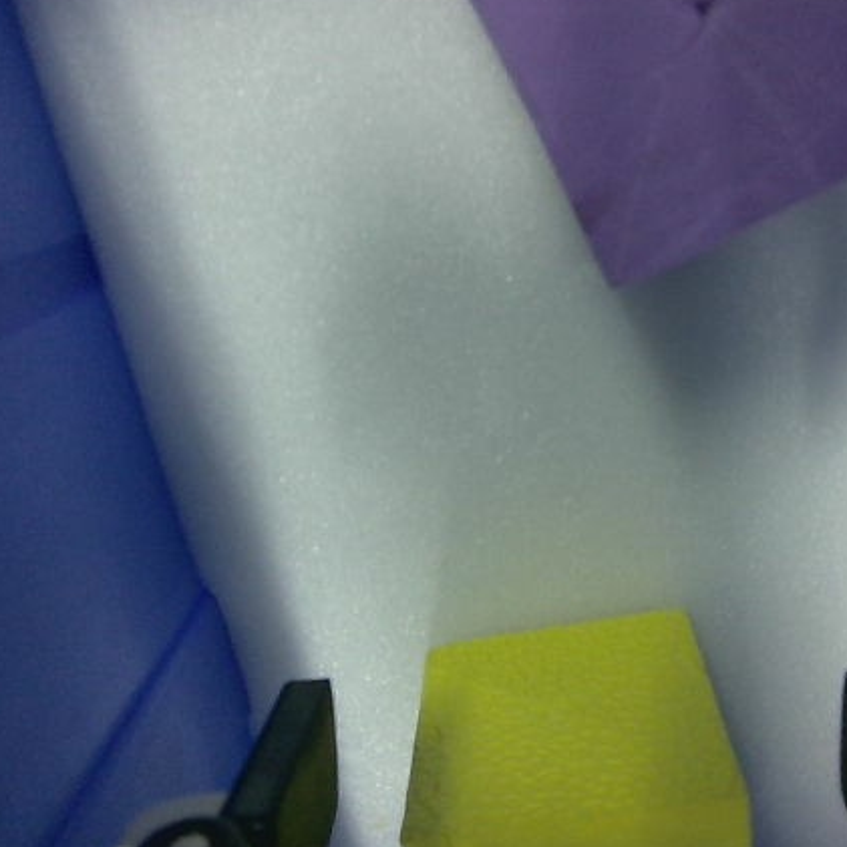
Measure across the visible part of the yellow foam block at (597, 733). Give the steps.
Real size: about 6.1 cm
Edges: (417, 733), (725, 733)
Size in the image = 725 - 417 = 308 px
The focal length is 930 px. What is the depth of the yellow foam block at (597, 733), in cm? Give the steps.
Distance = focal length * real size / size in the image = 930 * 6.1 / 308 = 18.4 cm
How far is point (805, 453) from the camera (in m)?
0.201
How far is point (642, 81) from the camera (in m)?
0.120
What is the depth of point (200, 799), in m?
0.187
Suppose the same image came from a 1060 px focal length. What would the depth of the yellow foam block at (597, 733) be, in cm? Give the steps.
Distance = focal length * real size / size in the image = 1060 * 6.1 / 308 = 21.0 cm
